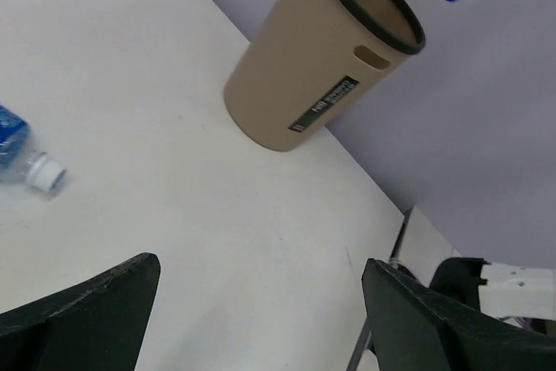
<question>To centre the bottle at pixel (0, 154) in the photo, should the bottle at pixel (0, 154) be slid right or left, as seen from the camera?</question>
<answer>Right</answer>
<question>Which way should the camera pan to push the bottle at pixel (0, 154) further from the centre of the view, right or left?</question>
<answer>Right</answer>
